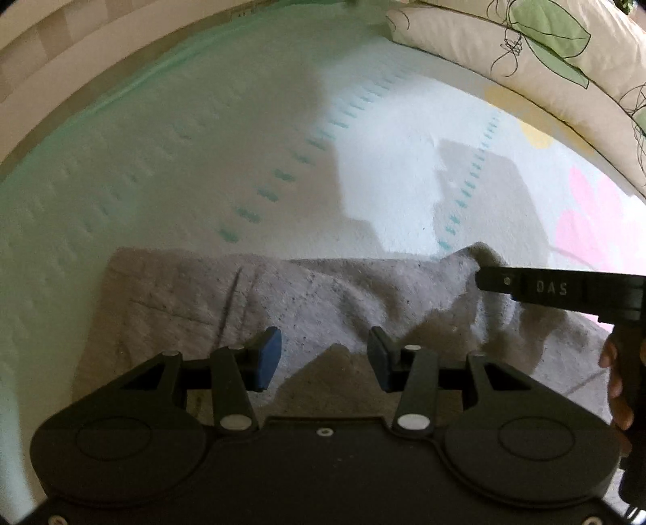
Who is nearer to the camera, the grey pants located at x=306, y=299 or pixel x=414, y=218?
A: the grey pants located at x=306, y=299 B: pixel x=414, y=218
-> A
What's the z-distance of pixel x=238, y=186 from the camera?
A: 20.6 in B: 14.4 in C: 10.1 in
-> C
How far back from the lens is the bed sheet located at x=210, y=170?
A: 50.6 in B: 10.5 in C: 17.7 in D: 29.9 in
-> B
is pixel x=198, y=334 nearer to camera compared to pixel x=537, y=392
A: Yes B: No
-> B
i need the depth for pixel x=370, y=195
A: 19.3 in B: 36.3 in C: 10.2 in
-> C
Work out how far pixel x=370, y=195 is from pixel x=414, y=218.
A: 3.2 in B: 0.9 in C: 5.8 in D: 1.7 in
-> D
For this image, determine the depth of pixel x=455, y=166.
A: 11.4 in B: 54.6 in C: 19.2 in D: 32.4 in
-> A
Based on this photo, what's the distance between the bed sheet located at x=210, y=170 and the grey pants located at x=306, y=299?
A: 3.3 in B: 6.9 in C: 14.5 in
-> B
